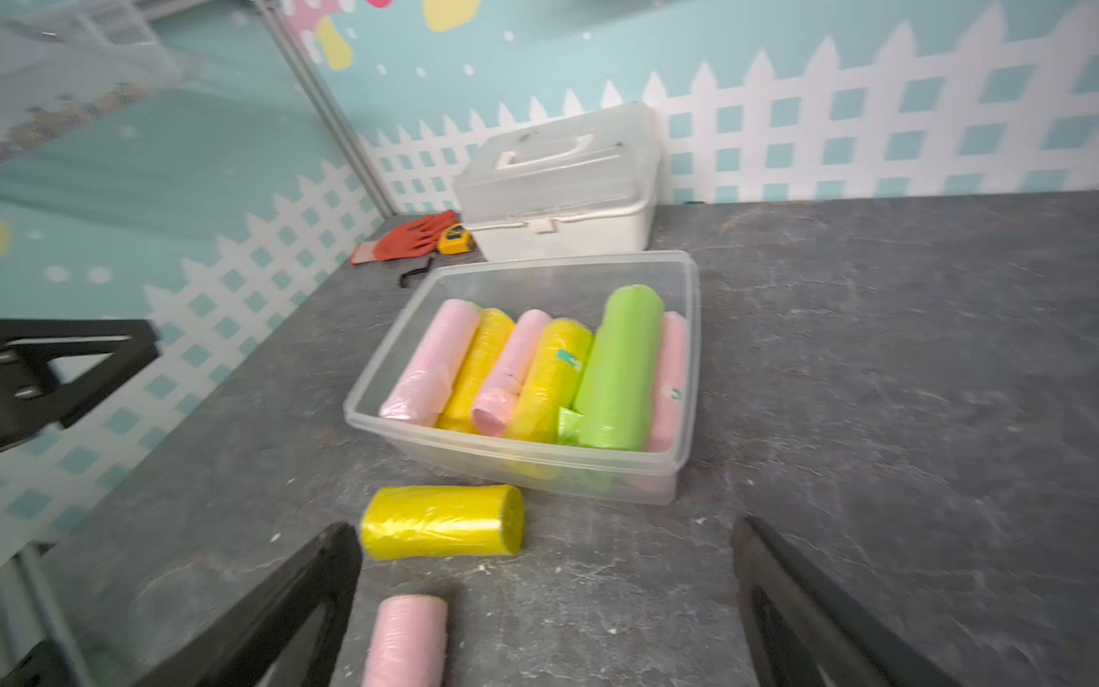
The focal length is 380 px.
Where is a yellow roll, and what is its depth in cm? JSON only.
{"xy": [442, 530], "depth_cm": 30.2}
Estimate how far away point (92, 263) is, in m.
0.53
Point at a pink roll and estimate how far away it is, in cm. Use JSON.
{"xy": [403, 642], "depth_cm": 26.3}
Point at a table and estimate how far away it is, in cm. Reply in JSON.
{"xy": [833, 358], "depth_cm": 34.1}
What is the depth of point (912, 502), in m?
0.26
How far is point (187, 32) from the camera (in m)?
0.60
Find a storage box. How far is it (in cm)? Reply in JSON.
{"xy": [517, 457], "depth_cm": 27.3}
